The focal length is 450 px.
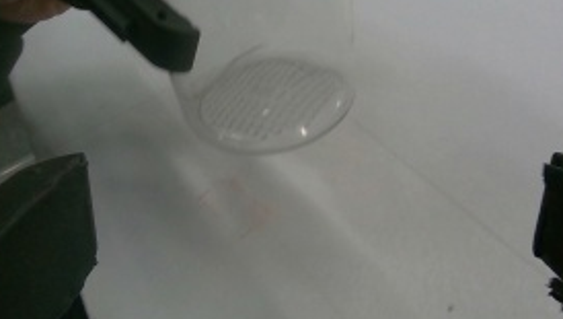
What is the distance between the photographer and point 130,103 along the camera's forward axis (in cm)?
35.7

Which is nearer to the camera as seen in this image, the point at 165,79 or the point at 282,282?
the point at 282,282

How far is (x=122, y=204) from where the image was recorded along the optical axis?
0.957 ft

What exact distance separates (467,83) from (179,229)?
0.728 ft

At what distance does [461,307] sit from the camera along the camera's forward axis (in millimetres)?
220

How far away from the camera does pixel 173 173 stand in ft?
0.994

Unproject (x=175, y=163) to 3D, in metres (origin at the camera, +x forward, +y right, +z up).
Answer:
(0.308, -0.073, -0.003)

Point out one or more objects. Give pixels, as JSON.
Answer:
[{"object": "glass jar", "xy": [274, 50]}]

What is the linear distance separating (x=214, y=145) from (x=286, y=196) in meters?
0.070

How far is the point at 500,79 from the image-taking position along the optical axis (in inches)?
12.41

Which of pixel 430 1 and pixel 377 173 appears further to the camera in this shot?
pixel 430 1

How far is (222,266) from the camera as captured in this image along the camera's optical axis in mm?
253

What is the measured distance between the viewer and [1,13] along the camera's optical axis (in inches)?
8.82

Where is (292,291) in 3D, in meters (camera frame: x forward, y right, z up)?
(0.238, 0.006, -0.069)

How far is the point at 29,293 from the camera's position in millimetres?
67

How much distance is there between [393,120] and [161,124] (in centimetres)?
17.0

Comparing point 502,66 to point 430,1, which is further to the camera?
point 430,1

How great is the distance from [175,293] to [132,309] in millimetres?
25
